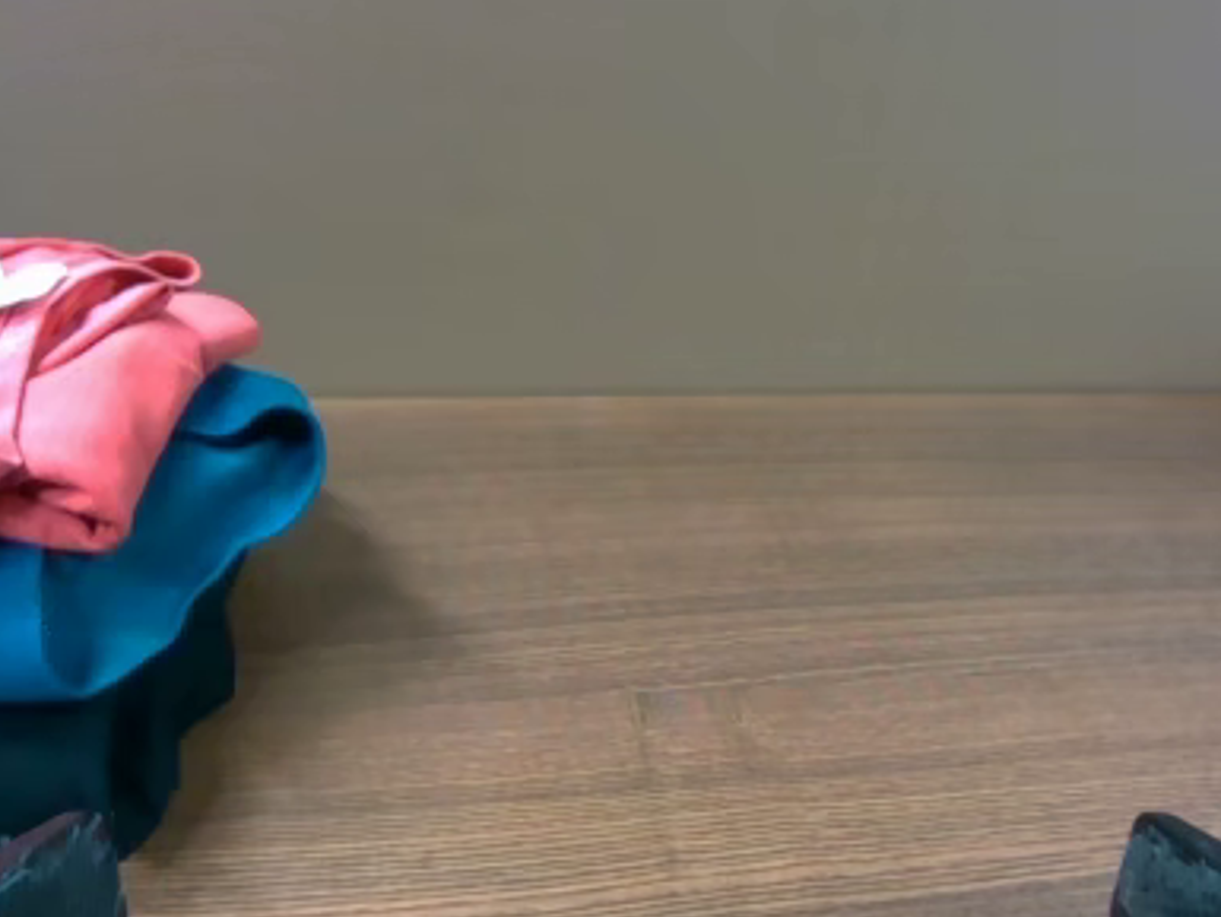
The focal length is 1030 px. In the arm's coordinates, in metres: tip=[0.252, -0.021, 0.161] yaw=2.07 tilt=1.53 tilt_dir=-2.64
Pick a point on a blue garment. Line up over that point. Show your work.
Blue garment: pixel (14, 623)
Going straight down, the gripper lands: below the image
Offset right in the image ≈ -0.153 m
Offset up in the image ≈ 0.148 m
Image right, in the arm's axes = (cos(yaw), sin(yaw)) = (cos(2.07), sin(2.07)) = (-0.479, 0.878)
Image up, in the arm's axes = (-sin(yaw), cos(yaw)) = (-0.878, -0.479)
Move = offset right * image right + offset up * image up = -0.153 * (-0.479, 0.878) + 0.148 * (-0.878, -0.479) = (-0.057, -0.205) m
Target = tip + move = (0.252, -0.021) + (-0.057, -0.205) = (0.195, -0.226) m
Length of the move = sqrt((-0.057)^2 + (-0.205)^2) = 0.213 m
Lined up already (within 0.02 m)? 0.213 >= 0.02, so no
